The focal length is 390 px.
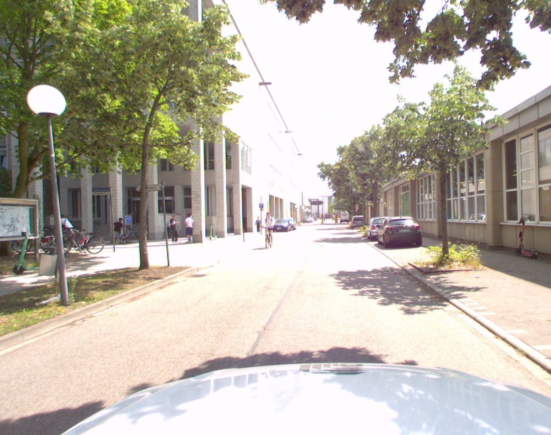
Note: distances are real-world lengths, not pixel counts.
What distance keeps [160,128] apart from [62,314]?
9.57 metres

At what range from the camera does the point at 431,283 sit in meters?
8.30

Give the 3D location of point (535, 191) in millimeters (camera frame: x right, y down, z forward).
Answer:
(8362, -831, 11488)

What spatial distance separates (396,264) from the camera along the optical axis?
12100 mm

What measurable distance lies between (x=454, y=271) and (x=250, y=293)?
5.36 meters

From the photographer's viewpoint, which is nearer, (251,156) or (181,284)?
(181,284)

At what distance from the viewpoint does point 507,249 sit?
1354 cm

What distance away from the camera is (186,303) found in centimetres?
755

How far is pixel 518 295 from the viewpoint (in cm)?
639

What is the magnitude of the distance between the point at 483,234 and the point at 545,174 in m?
4.95

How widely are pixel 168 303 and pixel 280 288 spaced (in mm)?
2230

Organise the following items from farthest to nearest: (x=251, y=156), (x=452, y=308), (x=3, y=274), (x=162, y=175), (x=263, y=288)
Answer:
(x=251, y=156) → (x=162, y=175) → (x=3, y=274) → (x=263, y=288) → (x=452, y=308)

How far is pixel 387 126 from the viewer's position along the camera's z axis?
1081 centimetres

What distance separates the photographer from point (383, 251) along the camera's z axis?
16.2 meters

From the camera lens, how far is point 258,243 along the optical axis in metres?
25.9

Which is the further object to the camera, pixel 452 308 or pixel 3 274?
pixel 3 274

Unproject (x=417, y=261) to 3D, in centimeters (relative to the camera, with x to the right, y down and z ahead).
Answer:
(445, 133, 1155)

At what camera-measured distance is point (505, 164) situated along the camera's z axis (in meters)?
13.8

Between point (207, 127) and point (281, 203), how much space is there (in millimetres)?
55833

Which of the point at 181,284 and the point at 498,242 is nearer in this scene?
the point at 181,284

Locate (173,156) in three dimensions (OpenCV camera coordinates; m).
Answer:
(-3.41, -2.09, 13.98)

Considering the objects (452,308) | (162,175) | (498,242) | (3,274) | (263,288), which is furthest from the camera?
(162,175)

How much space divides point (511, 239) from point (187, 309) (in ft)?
38.5
